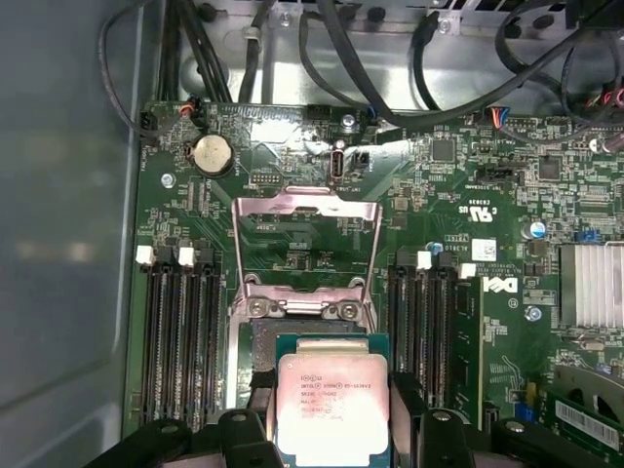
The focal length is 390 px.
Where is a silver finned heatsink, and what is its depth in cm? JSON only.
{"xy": [592, 280], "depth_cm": 19.2}
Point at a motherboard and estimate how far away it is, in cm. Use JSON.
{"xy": [451, 229], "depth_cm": 20.6}
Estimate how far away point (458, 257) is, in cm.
20.5
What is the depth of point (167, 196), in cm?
20.6
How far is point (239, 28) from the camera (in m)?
0.23
